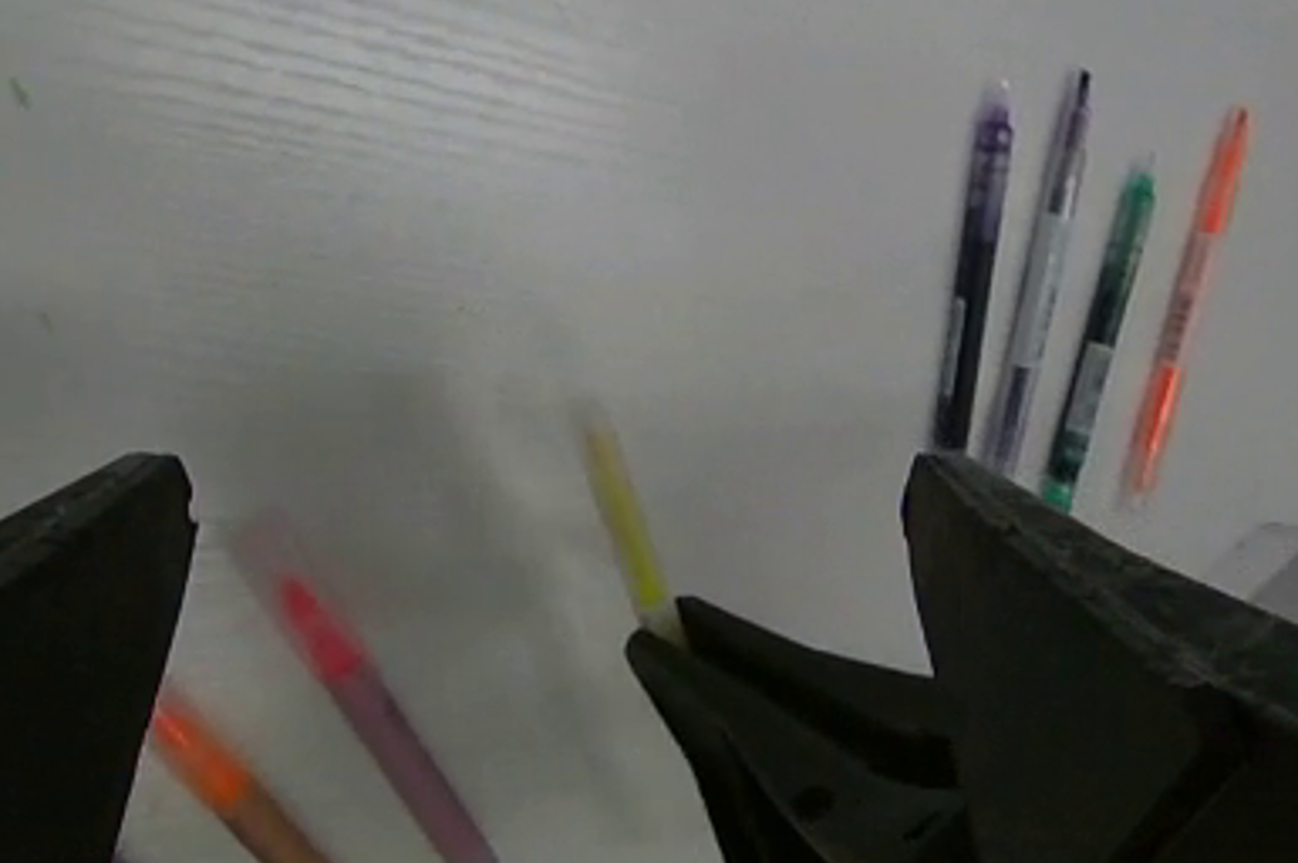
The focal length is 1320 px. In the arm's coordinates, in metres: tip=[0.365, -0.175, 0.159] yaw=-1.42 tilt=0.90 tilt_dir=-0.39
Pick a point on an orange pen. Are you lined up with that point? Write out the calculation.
Orange pen: at (1218, 187)
Going straight down, the gripper lands at: (182, 324)
Gap right in the image ~ 0.355 m
Gap up in the image ~ 0.019 m
Image right, in the arm's axes = (cos(yaw), sin(yaw)) = (cos(-1.42), sin(-1.42)) = (0.150, -0.989)
Image up, in the arm's axes = (-sin(yaw), cos(yaw)) = (0.989, 0.150)
Move = gap right * image right + gap up * image up = 0.355 * (0.150, -0.989) + 0.019 * (0.989, 0.150) = (0.072, -0.348) m
New position = tip + move = (0.365, -0.175) + (0.072, -0.348) = (0.437, -0.523) m
Length of the move = sqrt(0.072**2 + (-0.348)**2) = 0.355 m
Lined up (within 0.02 m)? 0.355 >= 0.02, so no
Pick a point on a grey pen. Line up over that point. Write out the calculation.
Grey pen: at (1070, 136)
Going straight down, the gripper lands at: (182, 324)
Gap right in the image ~ 0.272 m
Gap up in the image ~ 0.037 m
Image right, in the arm's axes = (cos(yaw), sin(yaw)) = (cos(-1.42), sin(-1.42)) = (0.150, -0.989)
Image up, in the arm's axes = (-sin(yaw), cos(yaw)) = (0.989, 0.150)
Move = gap right * image right + gap up * image up = 0.272 * (0.150, -0.989) + 0.037 * (0.989, 0.150) = (0.077, -0.263) m
New position = tip + move = (0.365, -0.175) + (0.077, -0.263) = (0.442, -0.438) m
Length of the move = sqrt(0.077**2 + (-0.263)**2) = 0.274 m
Lined up already (within 0.02 m)? 0.274 >= 0.02, so no
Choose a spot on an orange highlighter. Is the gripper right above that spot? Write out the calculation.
Orange highlighter: at (207, 766)
Going straight down, the gripper lands at: (182, 324)
Gap right in the image ~ 0.000 m
Gap up in the image ~ -0.097 m
Image right, in the arm's axes = (cos(yaw), sin(yaw)) = (cos(-1.42), sin(-1.42)) = (0.150, -0.989)
Image up, in the arm's axes = (-sin(yaw), cos(yaw)) = (0.989, 0.150)
Move = gap right * image right + gap up * image up = 0.000 * (0.150, -0.989) + (-0.097) * (0.989, 0.150) = (-0.096, -0.015) m
New position = tip + move = (0.365, -0.175) + (-0.096, -0.015) = (0.269, -0.190) m
Length of the move = sqrt((-0.096)**2 + (-0.015)**2) = 0.097 m
Lined up (within 0.02 m)? 0.097 >= 0.02, so no
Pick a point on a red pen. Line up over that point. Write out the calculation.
Red pen: at (268, 551)
Going straight down, the gripper lands at: (182, 324)
Gap right in the image ~ 0.017 m
Gap up in the image ~ -0.052 m
Image right, in the arm's axes = (cos(yaw), sin(yaw)) = (cos(-1.42), sin(-1.42)) = (0.150, -0.989)
Image up, in the arm's axes = (-sin(yaw), cos(yaw)) = (0.989, 0.150)
Move = gap right * image right + gap up * image up = 0.017 * (0.150, -0.989) + (-0.052) * (0.989, 0.150) = (-0.049, -0.025) m
New position = tip + move = (0.365, -0.175) + (-0.049, -0.025) = (0.316, -0.200) m
Length of the move = sqrt((-0.049)**2 + (-0.025)**2) = 0.055 m
Lined up already (within 0.02 m)? 0.055 >= 0.02, so no
